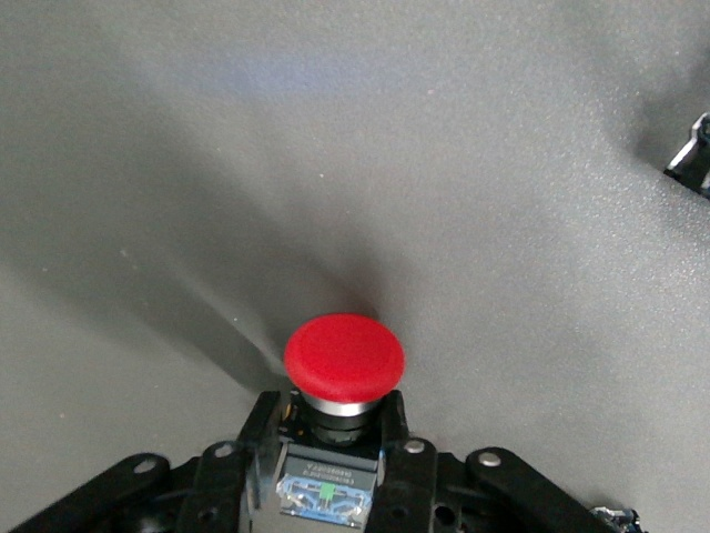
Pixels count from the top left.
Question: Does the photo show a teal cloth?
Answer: No.

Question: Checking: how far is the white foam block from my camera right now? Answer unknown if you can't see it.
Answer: unknown

